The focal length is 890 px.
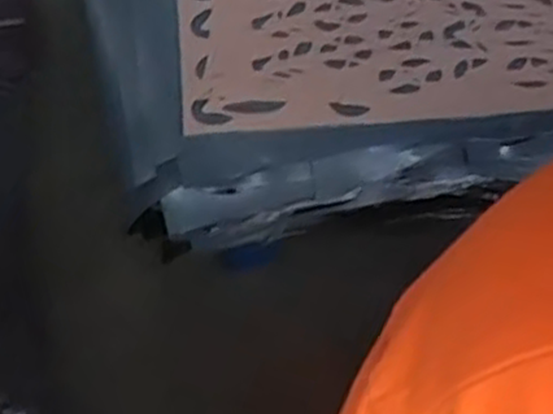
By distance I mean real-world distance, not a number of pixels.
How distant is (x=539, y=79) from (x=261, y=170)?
0.452 meters

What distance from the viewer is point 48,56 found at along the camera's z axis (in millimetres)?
1522

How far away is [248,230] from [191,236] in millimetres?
98

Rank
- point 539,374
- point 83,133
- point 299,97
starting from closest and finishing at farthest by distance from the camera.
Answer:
point 539,374 → point 299,97 → point 83,133

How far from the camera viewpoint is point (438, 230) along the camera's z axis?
1.498m

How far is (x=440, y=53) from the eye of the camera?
137.3 cm

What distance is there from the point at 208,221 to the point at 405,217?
0.328 m

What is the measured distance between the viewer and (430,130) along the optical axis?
4.434 feet

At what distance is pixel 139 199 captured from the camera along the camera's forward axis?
1.448 metres

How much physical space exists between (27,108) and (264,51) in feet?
1.354

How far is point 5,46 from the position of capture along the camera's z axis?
1.516m

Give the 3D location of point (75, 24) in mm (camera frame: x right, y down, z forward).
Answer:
(-352, -321, 1549)

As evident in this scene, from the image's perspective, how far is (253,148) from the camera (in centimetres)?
135.0

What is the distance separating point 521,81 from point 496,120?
0.240 ft

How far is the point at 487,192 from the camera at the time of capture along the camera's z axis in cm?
142.7

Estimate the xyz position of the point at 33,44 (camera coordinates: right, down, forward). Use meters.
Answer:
(-0.421, -0.281, 1.533)

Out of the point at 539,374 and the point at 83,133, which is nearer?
the point at 539,374

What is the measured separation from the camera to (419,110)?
1.347 meters

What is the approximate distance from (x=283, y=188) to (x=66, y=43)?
0.473 metres

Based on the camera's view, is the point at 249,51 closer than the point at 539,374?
No

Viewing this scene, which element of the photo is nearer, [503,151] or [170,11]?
[503,151]

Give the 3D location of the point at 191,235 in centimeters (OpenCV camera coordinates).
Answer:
(-13.7, 4.6, 144.7)

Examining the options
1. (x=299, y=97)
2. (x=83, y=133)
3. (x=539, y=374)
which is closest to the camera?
(x=539, y=374)
